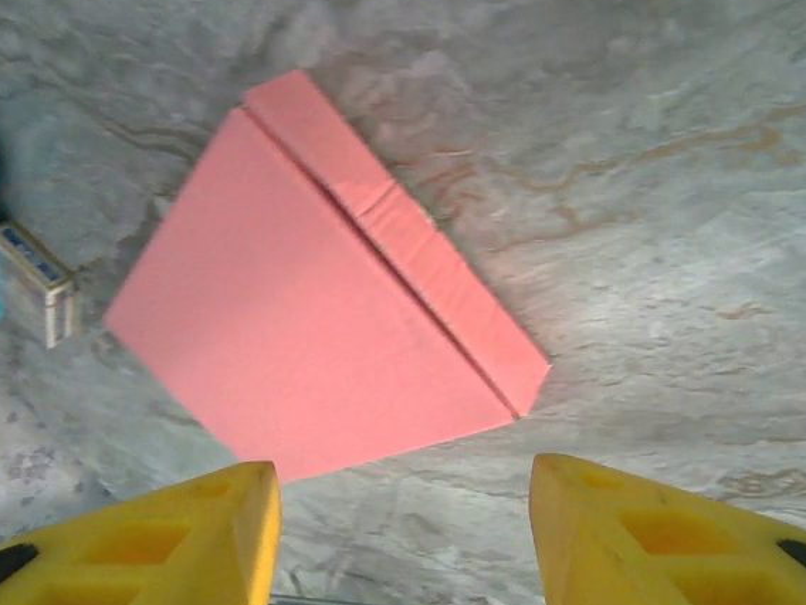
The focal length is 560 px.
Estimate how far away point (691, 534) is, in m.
0.070
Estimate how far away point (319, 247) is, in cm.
17.6
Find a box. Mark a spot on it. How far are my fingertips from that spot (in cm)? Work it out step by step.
Where the fingertips would meet: at (405, 484), depth ≈ 9.3 cm
Box: at (335, 338), depth ≈ 19.9 cm
Ahead = object depth - fingertip depth = 19.9 - 9.3 = 10.6 cm
Right of the fingertips ≈ -2.4 cm
Down from the fingertips ≈ -1.2 cm
Distance = sqrt(ahead^2 + right^2 + down^2) = sqrt(10.6^2 + (-2.4)^2 + (-1.2)^2) = 10.9 cm
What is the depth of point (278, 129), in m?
0.162
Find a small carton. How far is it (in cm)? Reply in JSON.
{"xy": [36, 289], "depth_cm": 36.0}
